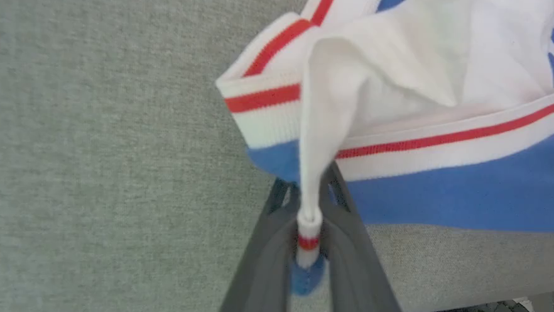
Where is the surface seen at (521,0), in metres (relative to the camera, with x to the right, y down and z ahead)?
(0.106, -0.067, 0.113)

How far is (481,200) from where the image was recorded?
0.487ft

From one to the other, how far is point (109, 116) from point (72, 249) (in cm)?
4.7

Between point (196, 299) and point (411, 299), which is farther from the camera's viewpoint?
point (411, 299)

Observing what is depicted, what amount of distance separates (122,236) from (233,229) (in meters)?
0.037

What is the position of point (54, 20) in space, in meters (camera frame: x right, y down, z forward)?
(-0.069, -0.042, 0.099)

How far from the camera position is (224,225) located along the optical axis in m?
0.123

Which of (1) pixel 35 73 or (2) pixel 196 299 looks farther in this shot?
(2) pixel 196 299

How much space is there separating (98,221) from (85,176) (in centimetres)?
1.6

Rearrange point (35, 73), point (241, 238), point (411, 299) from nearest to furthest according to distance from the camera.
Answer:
point (35, 73) → point (241, 238) → point (411, 299)

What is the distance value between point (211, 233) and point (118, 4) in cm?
8.5

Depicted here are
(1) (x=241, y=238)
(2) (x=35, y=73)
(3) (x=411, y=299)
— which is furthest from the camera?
(3) (x=411, y=299)

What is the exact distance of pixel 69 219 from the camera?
0.112 metres

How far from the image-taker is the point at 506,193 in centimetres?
15.0

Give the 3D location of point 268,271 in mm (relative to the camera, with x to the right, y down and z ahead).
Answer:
(-1, 23, 66)

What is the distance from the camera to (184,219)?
120 millimetres

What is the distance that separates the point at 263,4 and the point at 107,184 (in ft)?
0.268

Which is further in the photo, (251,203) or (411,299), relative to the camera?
(411,299)

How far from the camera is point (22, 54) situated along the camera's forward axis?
10.0 cm

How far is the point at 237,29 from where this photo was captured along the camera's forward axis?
0.110 m

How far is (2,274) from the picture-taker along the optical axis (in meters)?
0.115

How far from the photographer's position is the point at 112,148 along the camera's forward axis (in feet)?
0.360

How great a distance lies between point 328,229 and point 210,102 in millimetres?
64
